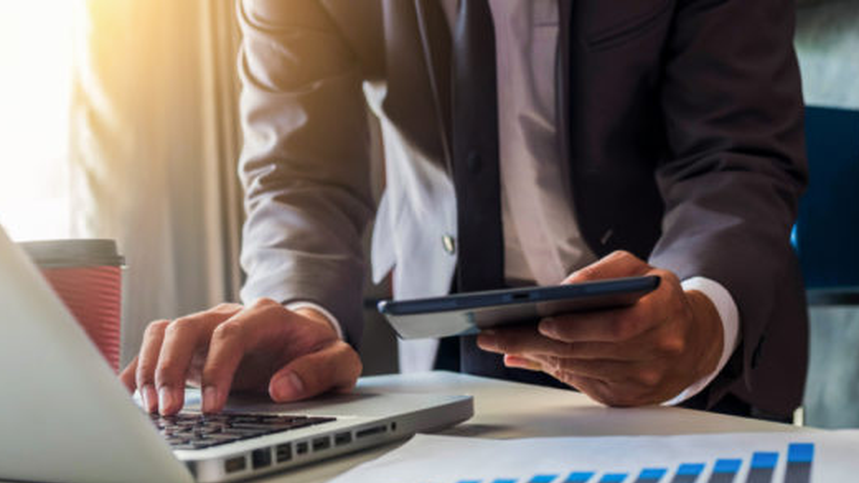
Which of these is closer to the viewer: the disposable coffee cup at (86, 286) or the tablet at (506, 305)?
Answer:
the tablet
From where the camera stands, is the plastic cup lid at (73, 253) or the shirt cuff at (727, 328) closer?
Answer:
the plastic cup lid
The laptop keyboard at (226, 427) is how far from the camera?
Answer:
90 cm
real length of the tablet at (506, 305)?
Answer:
17 cm
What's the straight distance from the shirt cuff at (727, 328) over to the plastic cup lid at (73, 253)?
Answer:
53 cm
